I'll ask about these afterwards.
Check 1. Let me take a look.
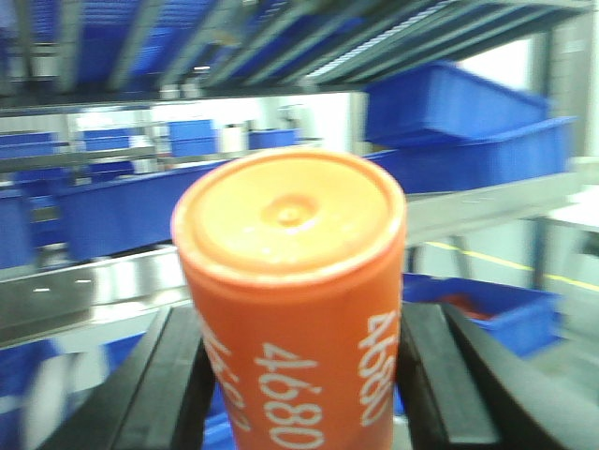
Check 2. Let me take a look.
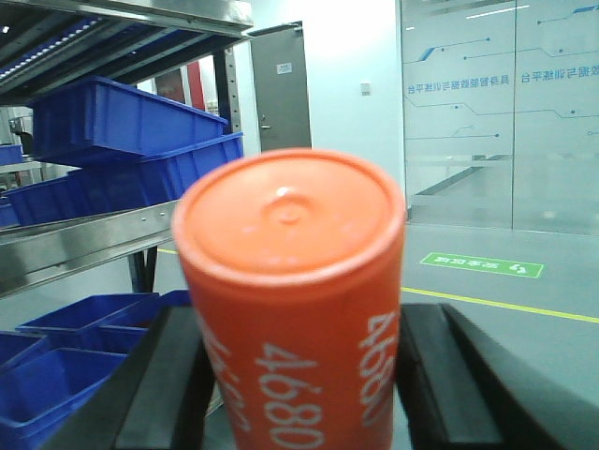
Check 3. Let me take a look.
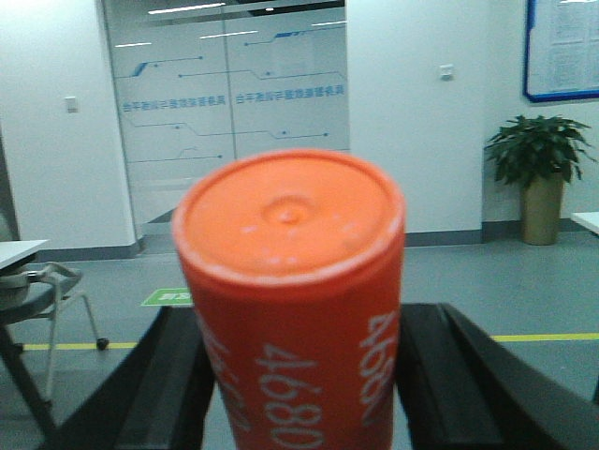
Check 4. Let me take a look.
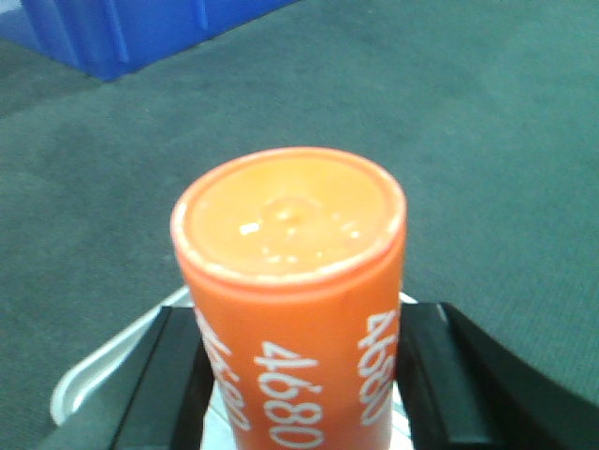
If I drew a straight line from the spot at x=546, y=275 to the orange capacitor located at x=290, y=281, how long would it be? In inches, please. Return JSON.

{"result_in": 8.9}

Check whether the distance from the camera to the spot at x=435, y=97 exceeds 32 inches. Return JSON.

{"result": false}

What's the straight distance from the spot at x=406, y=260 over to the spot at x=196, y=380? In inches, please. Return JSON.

{"result_in": 7.4}

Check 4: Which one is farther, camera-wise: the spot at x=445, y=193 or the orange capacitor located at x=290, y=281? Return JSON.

{"result": "spot at x=445, y=193"}

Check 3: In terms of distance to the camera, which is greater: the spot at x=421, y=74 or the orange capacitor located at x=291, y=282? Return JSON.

{"result": "spot at x=421, y=74"}

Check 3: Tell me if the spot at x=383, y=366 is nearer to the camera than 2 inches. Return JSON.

{"result": false}

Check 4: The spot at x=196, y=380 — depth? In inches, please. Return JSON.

{"result_in": 3.6}

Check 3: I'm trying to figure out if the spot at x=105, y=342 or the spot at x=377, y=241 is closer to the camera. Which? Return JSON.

{"result": "spot at x=377, y=241"}

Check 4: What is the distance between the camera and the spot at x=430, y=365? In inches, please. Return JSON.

{"result_in": 3.6}

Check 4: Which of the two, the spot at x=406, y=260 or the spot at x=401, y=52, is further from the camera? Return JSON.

{"result": "spot at x=401, y=52"}

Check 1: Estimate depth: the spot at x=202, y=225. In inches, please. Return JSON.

{"result_in": 3.4}

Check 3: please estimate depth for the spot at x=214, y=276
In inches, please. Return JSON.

{"result_in": 3.1}

